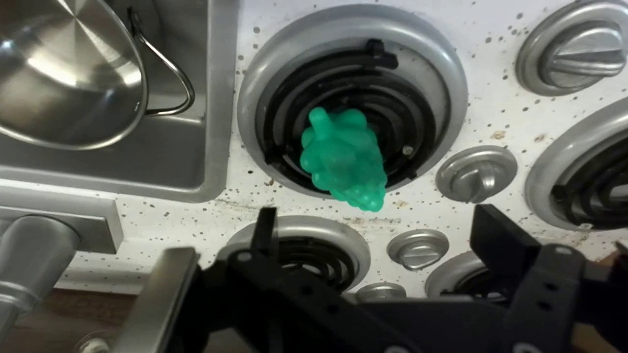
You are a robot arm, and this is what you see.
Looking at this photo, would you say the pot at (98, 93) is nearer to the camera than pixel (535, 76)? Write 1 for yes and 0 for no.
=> 0
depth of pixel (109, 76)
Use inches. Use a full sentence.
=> Relative to the camera, pixel (109, 76) sits at a depth of 10.2 inches.
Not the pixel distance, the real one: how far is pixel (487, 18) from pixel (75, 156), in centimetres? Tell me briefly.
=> Straight-line distance, pixel (487, 18) to pixel (75, 156): 27.7 centimetres.
